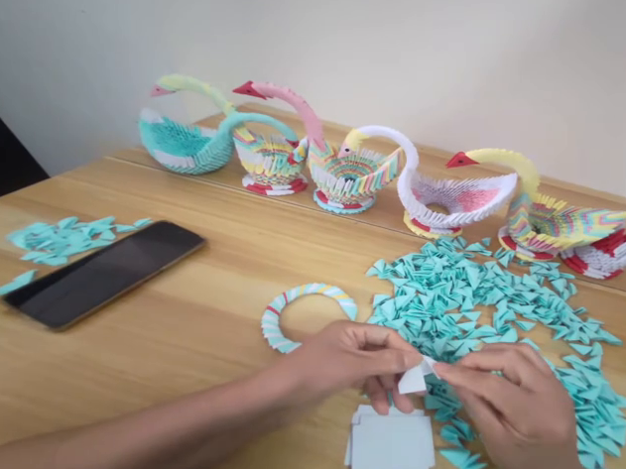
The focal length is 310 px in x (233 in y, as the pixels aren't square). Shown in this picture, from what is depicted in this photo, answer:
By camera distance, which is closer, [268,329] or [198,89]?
[268,329]

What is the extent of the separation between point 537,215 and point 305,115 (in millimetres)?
403

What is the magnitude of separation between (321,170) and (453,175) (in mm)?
332

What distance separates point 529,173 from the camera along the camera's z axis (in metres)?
0.337

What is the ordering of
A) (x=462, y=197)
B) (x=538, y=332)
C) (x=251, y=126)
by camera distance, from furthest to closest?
1. (x=251, y=126)
2. (x=462, y=197)
3. (x=538, y=332)

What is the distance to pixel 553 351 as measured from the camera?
1.053ft

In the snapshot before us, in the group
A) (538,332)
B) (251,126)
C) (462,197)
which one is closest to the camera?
(538,332)

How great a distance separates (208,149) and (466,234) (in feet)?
1.385

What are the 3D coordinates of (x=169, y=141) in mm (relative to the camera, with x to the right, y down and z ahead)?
(-215, -196, 546)

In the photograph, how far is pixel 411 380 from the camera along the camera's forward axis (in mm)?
239

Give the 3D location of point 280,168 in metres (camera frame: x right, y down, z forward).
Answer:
(-0.044, -0.130, 0.478)

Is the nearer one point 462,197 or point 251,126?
point 462,197

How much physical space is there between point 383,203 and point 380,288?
204 millimetres

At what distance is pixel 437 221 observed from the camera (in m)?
0.408

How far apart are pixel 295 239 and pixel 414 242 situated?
171mm

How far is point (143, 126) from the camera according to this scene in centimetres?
50.2

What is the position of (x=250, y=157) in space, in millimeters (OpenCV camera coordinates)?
(-85, -148, 476)

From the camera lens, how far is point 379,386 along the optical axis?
0.830 ft

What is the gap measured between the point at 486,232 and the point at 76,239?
546 millimetres

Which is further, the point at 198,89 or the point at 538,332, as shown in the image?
the point at 198,89

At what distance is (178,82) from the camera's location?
1.511 ft

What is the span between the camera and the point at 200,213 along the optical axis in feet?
1.624

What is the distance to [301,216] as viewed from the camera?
1.607 feet
